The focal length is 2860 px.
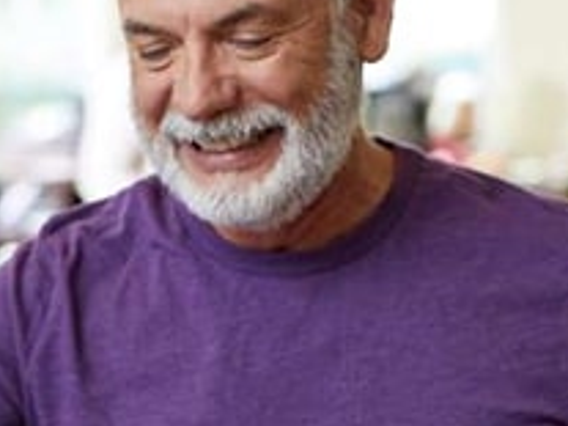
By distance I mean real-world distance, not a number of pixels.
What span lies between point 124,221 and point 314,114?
21 centimetres

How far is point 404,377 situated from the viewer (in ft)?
7.06

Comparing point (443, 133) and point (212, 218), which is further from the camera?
point (443, 133)

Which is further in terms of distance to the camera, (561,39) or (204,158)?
(561,39)

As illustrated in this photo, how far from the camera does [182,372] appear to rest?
2.19 metres

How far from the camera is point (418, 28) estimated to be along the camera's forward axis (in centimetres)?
1434

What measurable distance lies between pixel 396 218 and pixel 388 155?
0.07m

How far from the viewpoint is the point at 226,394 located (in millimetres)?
2166

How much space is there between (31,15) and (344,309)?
12.3 m

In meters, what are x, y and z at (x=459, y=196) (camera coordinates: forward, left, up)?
(2.24, -0.14, 0.01)

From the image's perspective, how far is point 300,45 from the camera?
215 cm

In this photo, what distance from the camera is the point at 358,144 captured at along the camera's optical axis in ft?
7.31

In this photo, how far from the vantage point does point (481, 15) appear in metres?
14.1

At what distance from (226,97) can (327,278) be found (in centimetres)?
17

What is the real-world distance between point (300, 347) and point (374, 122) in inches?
404

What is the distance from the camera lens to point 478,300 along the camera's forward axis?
2179 millimetres

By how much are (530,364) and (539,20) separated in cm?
1161

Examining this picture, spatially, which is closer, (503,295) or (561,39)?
(503,295)

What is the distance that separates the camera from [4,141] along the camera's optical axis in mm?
13654

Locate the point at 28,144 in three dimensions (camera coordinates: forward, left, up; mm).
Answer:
(12630, 1120, 301)

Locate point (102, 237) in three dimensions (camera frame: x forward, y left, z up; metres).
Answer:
(2.28, 0.14, -0.02)
